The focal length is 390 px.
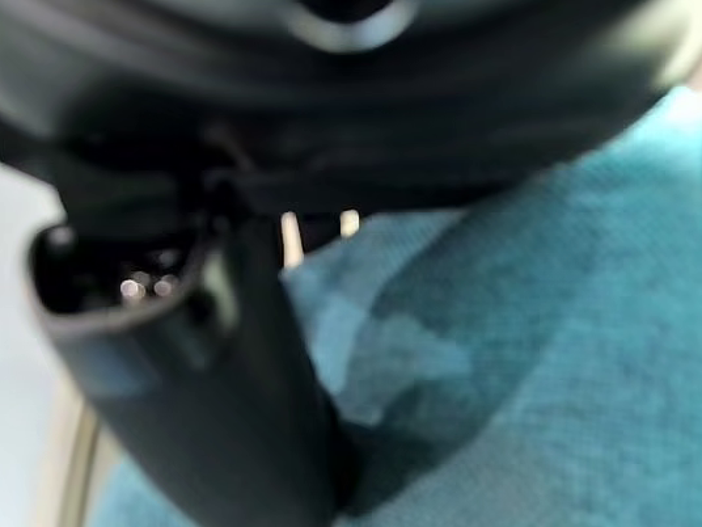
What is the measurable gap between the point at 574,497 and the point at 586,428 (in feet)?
0.05

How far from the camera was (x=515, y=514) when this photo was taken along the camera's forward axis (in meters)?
0.08

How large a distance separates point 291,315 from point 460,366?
1.76 inches

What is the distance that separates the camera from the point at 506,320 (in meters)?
0.09

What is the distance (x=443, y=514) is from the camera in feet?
0.29

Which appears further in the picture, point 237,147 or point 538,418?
point 538,418

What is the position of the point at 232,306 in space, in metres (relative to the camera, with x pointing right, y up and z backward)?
(-0.019, -0.007, -0.065)

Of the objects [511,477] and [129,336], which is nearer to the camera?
[129,336]

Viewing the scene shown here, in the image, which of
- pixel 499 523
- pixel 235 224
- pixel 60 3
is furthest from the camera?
pixel 499 523

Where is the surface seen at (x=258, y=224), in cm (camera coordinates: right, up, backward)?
(-1.5, 0.6, -6.7)

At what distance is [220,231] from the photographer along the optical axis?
0.06m

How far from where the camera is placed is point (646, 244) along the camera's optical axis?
8.7 cm

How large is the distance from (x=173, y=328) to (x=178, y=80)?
0.03 m

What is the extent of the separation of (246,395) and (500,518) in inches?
2.50

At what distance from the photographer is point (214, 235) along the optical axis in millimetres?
61

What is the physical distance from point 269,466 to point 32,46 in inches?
3.00

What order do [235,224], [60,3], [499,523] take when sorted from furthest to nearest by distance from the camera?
[499,523]
[235,224]
[60,3]

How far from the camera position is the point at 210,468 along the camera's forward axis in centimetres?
7.7

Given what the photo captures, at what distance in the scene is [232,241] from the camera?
62 millimetres

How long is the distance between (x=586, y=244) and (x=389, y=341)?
53 millimetres

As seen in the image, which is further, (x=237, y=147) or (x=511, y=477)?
(x=511, y=477)

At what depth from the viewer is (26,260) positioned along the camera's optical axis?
6.5 cm

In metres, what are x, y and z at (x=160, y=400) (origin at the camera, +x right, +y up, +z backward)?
(-0.031, -0.023, -0.066)
